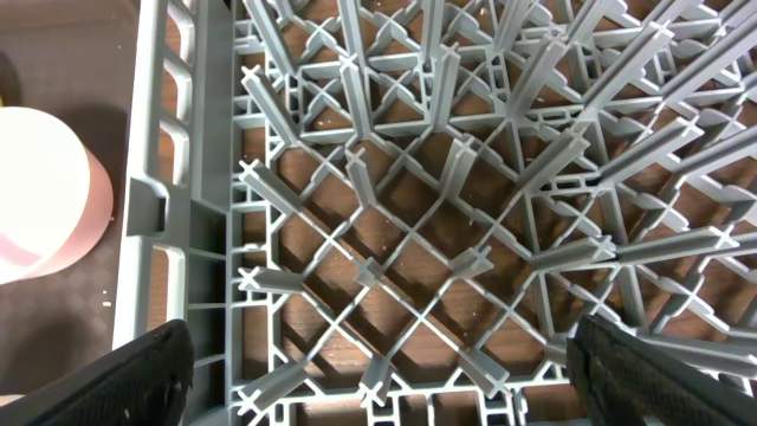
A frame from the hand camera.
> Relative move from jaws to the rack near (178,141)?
left by 118 millimeters, up by 15 millimeters, forward by 150 millimeters
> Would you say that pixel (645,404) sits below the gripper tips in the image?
yes
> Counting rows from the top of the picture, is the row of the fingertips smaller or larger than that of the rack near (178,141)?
larger
